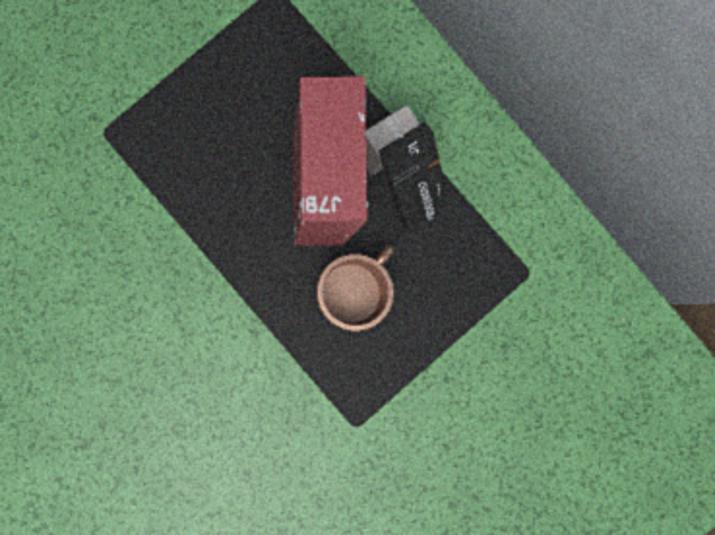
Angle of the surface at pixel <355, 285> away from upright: 90 degrees
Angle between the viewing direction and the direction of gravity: 6 degrees
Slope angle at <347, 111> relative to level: 0 degrees
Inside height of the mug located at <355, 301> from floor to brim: 6.0 centimeters
